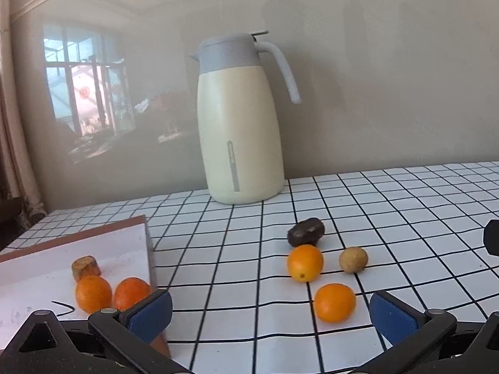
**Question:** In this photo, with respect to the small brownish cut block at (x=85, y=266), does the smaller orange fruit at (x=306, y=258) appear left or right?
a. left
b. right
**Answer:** b. right

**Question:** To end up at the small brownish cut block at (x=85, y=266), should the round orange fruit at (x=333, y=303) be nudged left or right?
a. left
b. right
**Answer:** a. left

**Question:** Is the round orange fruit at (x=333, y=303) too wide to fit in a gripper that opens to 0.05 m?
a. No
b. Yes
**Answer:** a. No

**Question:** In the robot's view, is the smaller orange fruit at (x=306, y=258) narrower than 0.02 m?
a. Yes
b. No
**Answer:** b. No

